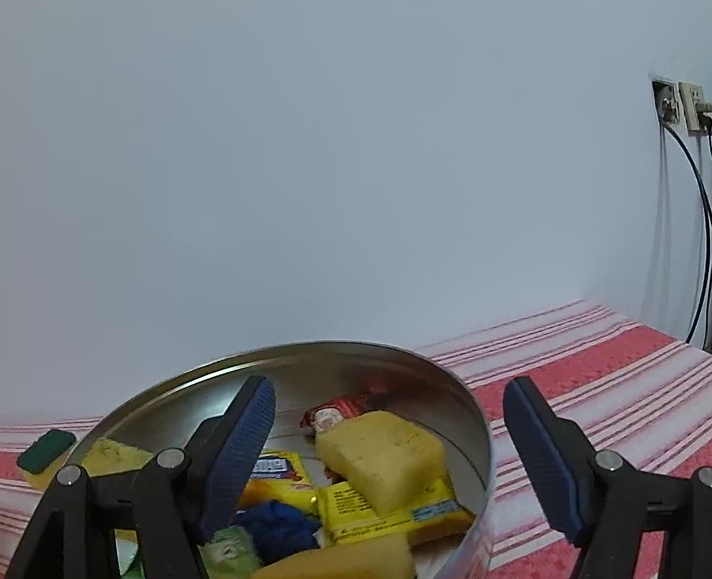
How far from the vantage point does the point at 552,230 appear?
1.372 ft

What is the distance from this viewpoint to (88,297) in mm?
343

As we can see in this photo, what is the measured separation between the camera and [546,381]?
300mm

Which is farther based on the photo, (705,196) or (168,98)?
(705,196)

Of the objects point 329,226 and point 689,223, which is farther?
point 689,223

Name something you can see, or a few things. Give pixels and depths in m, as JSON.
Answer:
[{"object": "tin", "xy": [432, 368], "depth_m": 0.245}]

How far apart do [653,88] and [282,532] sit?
2.270ft

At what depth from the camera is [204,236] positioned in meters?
0.352

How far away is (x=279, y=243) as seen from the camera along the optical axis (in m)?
0.367

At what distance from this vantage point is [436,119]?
0.361 meters

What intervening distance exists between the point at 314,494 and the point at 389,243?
10.03 inches

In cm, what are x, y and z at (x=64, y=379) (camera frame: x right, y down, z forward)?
(-35.5, 11.1, 35.7)

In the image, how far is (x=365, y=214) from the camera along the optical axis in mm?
374

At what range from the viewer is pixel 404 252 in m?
0.391

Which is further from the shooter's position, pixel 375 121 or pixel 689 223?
pixel 689 223

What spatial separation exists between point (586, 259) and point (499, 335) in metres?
0.172

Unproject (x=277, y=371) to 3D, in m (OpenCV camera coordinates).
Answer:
(-0.066, 0.068, 0.314)

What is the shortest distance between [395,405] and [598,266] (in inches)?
14.29
